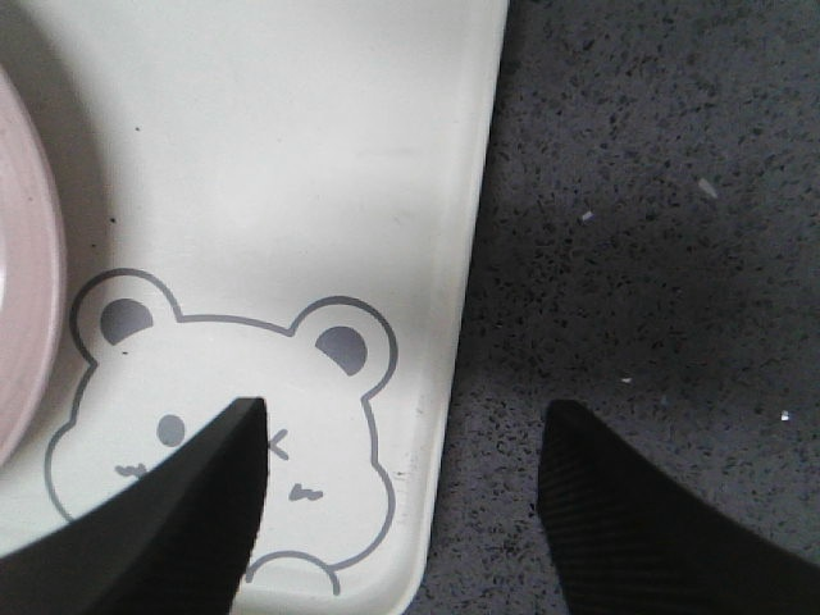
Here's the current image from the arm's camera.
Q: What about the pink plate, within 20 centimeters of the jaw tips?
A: Yep.
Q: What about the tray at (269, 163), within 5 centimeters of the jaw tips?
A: Nope.
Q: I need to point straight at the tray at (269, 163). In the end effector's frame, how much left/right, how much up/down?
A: Left 4.2 centimeters / up 3.8 centimeters.
